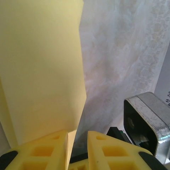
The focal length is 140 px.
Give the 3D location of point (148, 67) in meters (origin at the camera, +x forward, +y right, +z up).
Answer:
(0.319, 0.142, 0.038)

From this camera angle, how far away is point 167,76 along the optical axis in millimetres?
558

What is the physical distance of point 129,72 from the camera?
0.219m

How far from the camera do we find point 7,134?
3.03 inches

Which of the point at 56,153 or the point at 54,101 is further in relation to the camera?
the point at 54,101

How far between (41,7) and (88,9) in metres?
0.043

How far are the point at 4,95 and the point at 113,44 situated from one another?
0.381 feet

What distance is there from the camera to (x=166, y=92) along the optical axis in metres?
0.577

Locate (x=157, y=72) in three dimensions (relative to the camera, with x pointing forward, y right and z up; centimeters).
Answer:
(42.9, 21.7, 3.9)

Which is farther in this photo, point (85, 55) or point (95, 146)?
point (85, 55)

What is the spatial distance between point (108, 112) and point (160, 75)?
1.524 ft

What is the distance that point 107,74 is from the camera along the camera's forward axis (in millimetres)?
158

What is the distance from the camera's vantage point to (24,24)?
0.064m

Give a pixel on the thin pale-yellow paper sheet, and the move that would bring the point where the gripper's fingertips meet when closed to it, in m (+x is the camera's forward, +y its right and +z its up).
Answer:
[37, 70], offset (-0.016, -0.022, 0.043)

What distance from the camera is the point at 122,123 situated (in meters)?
0.278

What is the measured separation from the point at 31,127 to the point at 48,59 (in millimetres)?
46

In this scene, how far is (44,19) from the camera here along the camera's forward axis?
0.235ft

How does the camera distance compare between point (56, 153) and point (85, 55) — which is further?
point (85, 55)
